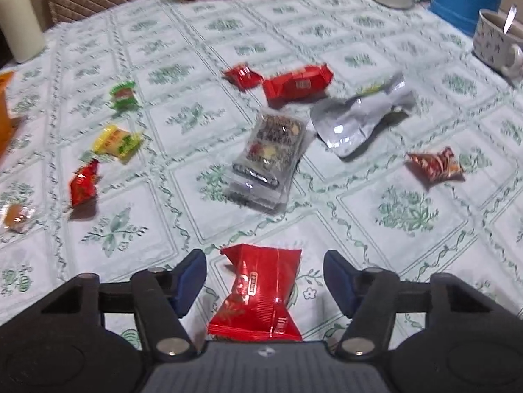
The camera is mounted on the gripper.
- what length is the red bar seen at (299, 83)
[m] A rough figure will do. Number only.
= 0.07
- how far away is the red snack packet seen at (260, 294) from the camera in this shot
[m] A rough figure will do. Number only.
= 0.16
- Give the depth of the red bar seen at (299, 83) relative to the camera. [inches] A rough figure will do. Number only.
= 11
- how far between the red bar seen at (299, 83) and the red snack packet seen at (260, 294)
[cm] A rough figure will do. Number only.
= 19
